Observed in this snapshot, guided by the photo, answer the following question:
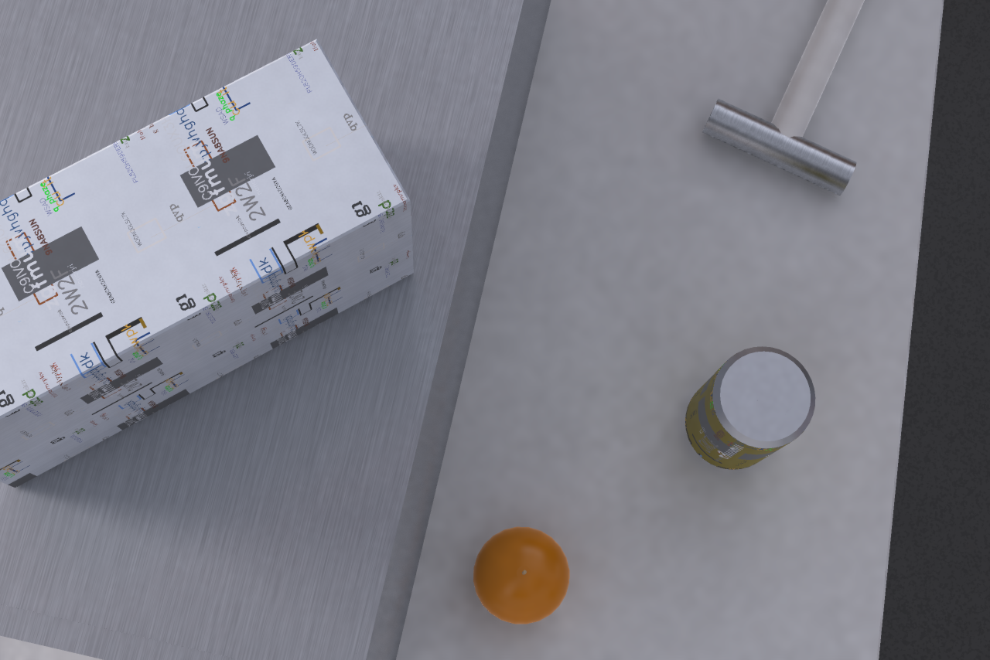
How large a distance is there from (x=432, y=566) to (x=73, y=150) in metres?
0.549

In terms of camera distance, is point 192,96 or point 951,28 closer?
point 192,96

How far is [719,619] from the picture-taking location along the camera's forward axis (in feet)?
3.649

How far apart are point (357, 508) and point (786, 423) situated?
1.559 ft

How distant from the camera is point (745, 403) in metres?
1.020

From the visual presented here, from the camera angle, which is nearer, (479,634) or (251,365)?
(251,365)

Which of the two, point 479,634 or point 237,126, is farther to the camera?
point 479,634

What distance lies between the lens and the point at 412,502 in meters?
0.708

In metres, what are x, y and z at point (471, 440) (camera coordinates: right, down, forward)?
(-0.017, 0.078, 1.131)

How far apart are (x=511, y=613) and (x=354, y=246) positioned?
0.563m

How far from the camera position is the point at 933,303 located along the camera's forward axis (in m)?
1.840

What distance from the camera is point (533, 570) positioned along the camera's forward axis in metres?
1.055

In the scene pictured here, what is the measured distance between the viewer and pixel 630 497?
112.7cm

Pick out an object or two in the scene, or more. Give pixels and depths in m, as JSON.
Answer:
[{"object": "can", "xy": [750, 408], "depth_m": 1.019}]

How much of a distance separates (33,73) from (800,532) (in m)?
0.677

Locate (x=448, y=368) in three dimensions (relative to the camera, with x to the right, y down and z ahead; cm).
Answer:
(-2.2, 1.8, 77.2)

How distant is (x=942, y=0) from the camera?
1213 millimetres

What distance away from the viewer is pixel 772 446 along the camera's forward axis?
101.8cm
